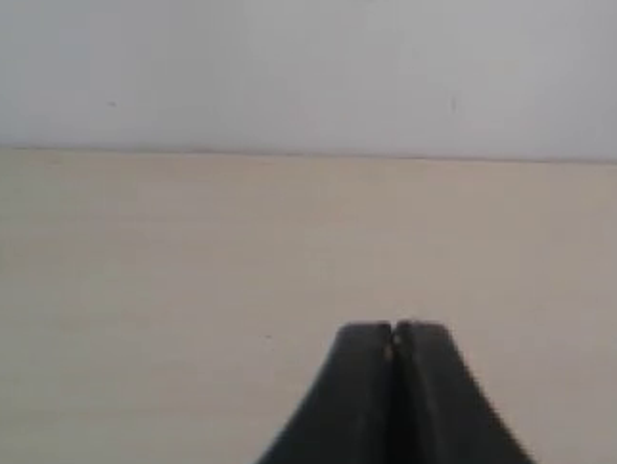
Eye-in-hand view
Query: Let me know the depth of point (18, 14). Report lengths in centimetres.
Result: 63.5
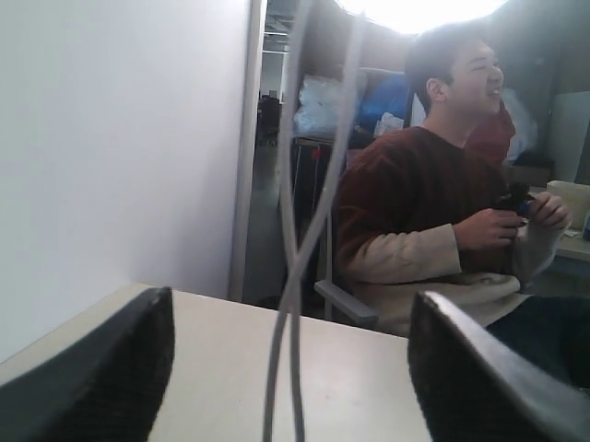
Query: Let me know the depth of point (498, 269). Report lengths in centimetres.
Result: 102.8
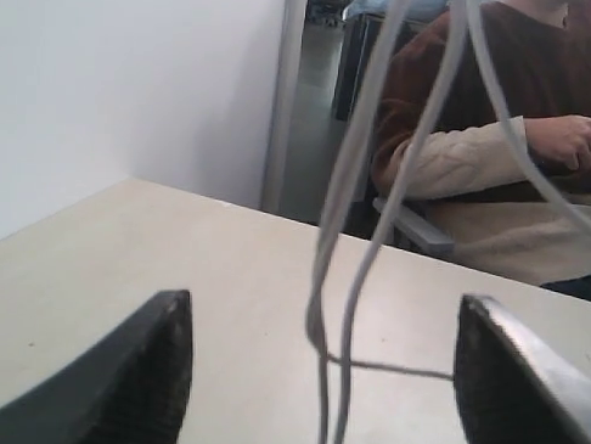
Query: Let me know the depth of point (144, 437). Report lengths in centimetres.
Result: 9.6
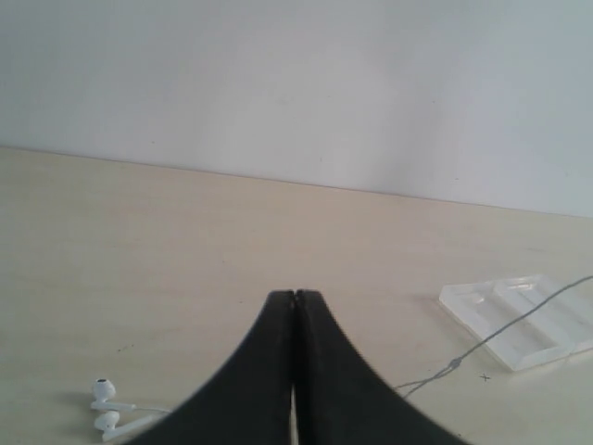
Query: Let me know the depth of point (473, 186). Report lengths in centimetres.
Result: 79.9
